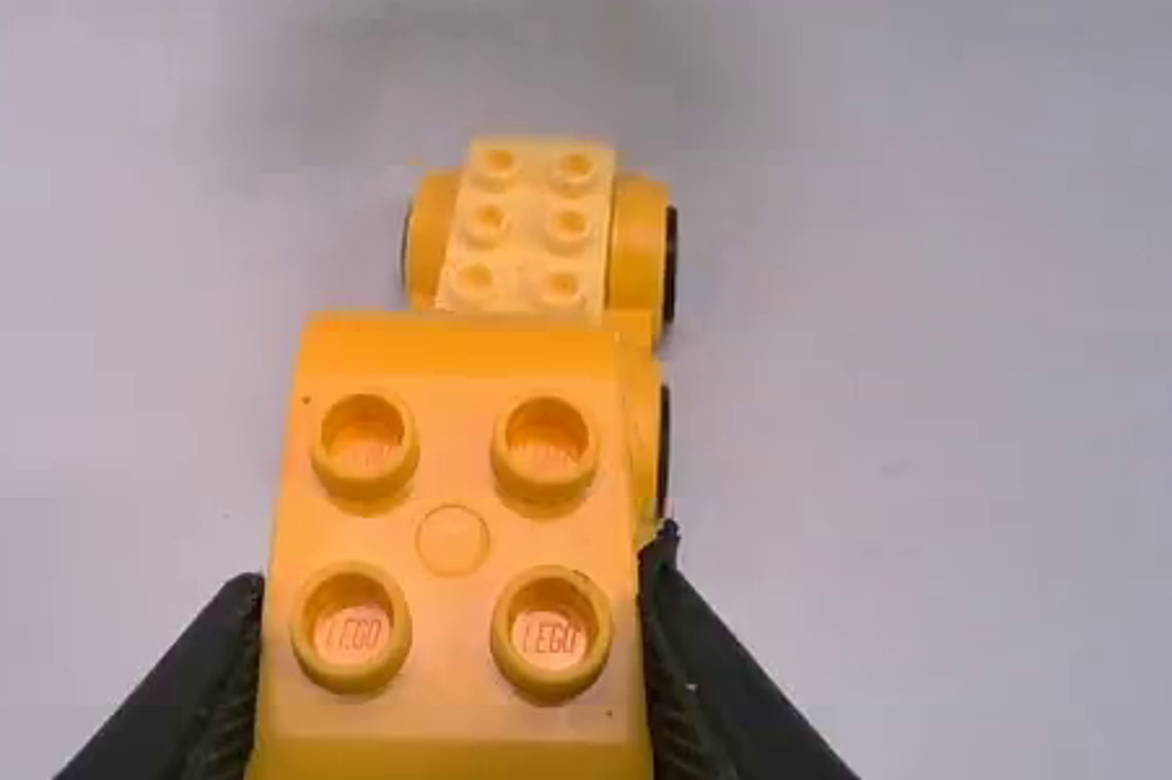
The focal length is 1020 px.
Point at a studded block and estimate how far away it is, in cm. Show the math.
Location: (457, 524)
Edges: (268, 592), (636, 592)
Apparent span = 636 - 268 = 368 px
Real span ≈ 3.2 cm
Distance = focal length · real span / apparent span = 1020 · 3.2 / 368 = 8.9 cm
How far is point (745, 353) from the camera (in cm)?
22.9
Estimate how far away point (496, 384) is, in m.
0.098
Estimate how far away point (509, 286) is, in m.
0.197
